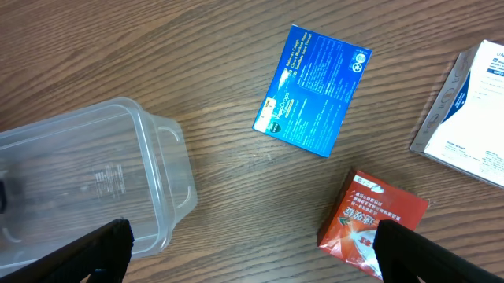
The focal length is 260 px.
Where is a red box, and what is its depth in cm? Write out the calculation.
Pixel: (368, 216)
Edges: (349, 262), (390, 185)
Apparent size = √((390 - 349)² + (262 - 185)²) = 87 px
True size ≈ 8.4 cm
Distance from the camera = focal length × true size / apparent size = 260 × 8.4 / 87 = 25.1 cm
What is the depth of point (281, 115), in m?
0.257
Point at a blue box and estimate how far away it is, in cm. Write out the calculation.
Pixel: (312, 89)
Edges: (290, 143), (332, 38)
Apparent size = √((332 - 290)² + (143 - 38)²) = 113 px
True size ≈ 11.1 cm
Distance from the camera = focal length × true size / apparent size = 260 × 11.1 / 113 = 25.5 cm
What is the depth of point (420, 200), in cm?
23.4
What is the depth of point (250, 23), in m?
0.291
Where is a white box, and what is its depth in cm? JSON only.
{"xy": [468, 113], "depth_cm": 22.0}
